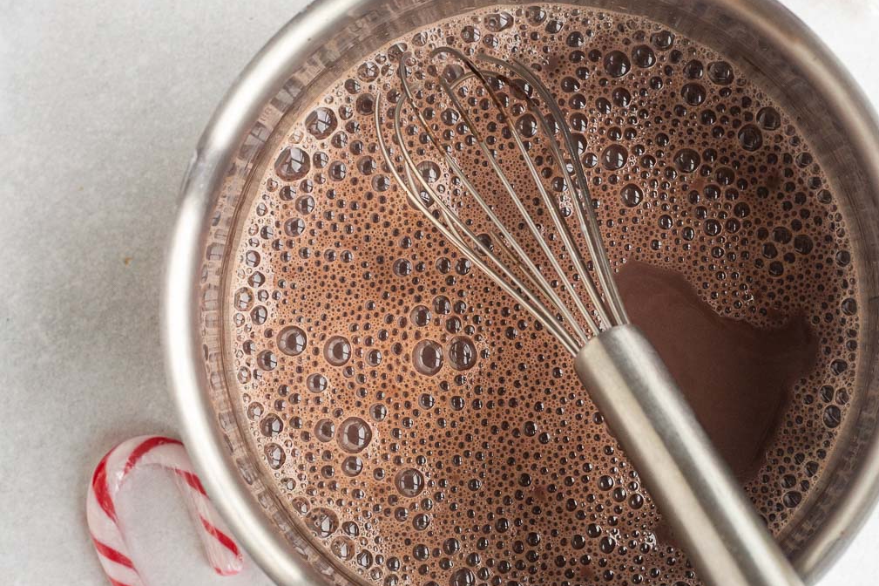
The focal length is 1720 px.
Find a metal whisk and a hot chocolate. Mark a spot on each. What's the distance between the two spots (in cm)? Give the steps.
Metal whisk: at (569, 286), depth: about 40.0 cm
Hot chocolate: at (488, 386), depth: about 41.4 cm
Gap across the image: about 3.1 cm
Depth gap = 41.4 - 40.0 = 1.4 cm
Straight-line distance = sqrt(gap across the image^2 + depth gap^2) = sqrt(3.1^2 + 1.4^2) = 3.4 cm
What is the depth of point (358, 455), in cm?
41.7
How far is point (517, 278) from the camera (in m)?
0.412
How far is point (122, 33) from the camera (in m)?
0.466
